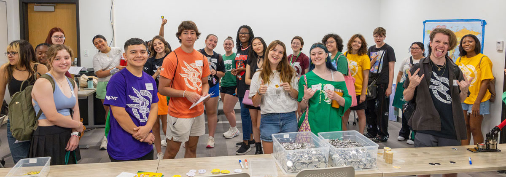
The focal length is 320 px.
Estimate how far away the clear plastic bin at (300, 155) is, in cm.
180.8
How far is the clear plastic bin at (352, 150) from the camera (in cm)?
185.0
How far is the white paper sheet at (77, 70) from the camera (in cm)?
286.7
